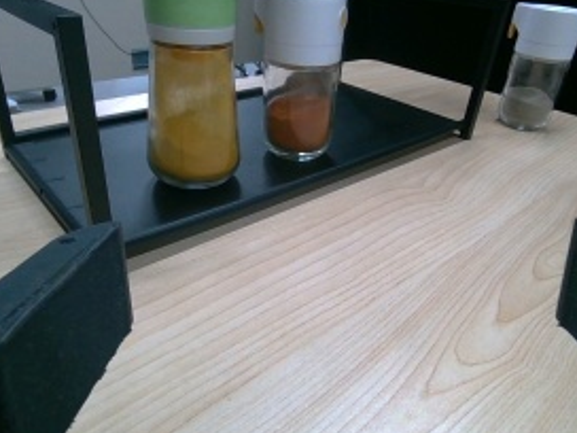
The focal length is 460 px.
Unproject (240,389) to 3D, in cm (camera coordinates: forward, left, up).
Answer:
(21.8, 2.2, -8.2)

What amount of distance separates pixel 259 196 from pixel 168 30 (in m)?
0.136

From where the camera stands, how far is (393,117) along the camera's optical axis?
55.4cm

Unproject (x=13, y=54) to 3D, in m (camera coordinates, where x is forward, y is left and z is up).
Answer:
(1.352, 0.813, 0.481)

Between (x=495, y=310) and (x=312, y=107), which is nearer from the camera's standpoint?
(x=495, y=310)

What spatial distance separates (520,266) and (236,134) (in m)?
0.234

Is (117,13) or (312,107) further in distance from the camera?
(117,13)

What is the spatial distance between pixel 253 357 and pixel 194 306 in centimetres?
5.2

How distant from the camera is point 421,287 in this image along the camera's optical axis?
0.290 m

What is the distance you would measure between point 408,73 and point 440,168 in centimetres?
40.9

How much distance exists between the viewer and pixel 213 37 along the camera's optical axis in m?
0.312

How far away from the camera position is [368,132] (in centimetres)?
50.2

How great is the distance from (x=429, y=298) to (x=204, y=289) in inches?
5.41

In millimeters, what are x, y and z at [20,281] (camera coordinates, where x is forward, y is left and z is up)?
(68, 40, -10)

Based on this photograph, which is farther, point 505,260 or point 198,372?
point 505,260

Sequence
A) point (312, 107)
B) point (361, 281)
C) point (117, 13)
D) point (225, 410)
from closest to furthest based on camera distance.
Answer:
point (225, 410)
point (361, 281)
point (312, 107)
point (117, 13)

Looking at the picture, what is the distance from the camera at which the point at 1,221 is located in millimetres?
327

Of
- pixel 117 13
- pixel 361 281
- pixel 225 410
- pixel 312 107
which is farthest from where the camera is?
pixel 117 13

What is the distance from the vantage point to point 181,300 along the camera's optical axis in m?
0.270

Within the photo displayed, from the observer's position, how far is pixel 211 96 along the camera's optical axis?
33.7 cm

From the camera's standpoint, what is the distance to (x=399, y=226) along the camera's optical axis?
0.354 meters

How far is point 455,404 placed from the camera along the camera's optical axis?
0.216 meters

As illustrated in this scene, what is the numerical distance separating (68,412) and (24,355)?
1.6 cm
